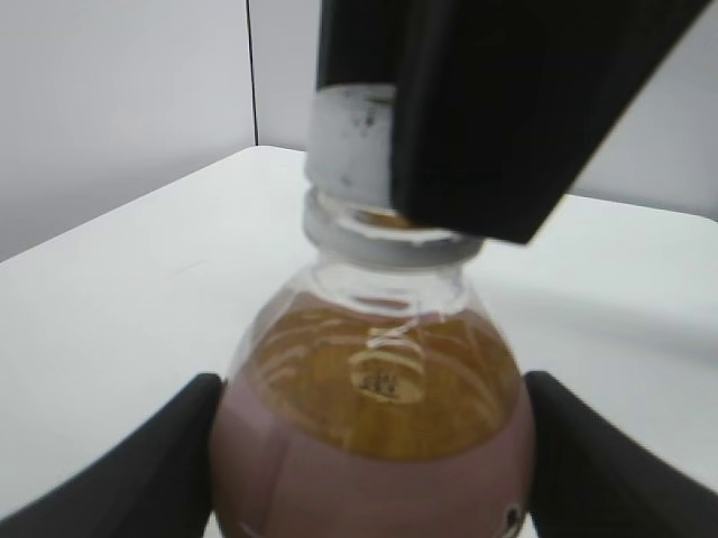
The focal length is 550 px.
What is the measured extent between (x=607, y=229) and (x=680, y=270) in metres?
0.087

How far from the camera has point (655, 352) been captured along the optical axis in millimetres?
382

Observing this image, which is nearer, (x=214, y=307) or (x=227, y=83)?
(x=214, y=307)

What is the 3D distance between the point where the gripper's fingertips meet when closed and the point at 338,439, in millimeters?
36

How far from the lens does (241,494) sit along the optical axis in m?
0.089

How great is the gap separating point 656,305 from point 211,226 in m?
0.398

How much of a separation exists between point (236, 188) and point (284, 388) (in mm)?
561

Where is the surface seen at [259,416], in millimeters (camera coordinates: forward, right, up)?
(90, -16, -27)

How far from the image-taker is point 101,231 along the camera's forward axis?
0.526 m

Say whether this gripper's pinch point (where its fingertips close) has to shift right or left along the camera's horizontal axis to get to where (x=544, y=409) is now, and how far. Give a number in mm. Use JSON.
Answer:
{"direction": "right", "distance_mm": 31}

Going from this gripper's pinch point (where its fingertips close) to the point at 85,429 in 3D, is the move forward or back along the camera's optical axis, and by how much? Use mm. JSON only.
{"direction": "forward", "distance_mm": 189}

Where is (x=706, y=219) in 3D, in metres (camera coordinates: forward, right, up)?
(0.587, 0.366, 0.033)

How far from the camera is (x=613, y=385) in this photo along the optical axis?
35.2 cm

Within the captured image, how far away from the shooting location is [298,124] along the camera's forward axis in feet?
2.459

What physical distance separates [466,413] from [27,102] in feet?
1.840

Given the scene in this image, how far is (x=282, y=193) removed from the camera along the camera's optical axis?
619 millimetres

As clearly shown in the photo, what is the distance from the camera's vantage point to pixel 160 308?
415 millimetres

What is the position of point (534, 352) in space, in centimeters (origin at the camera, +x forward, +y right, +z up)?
(37.8, 12.0, -7.0)

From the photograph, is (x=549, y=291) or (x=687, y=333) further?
(x=549, y=291)

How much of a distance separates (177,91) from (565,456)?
661mm

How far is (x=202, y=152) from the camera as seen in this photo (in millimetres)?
724

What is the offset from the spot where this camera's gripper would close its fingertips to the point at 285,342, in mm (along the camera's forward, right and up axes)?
(-22, -16, 19)

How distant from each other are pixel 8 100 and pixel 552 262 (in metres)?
0.510

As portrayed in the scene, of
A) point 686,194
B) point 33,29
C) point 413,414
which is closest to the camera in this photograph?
point 413,414

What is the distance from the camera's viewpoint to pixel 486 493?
89 mm

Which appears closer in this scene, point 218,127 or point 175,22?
point 175,22

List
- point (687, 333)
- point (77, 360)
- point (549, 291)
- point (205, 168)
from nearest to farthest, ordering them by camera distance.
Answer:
1. point (77, 360)
2. point (687, 333)
3. point (549, 291)
4. point (205, 168)
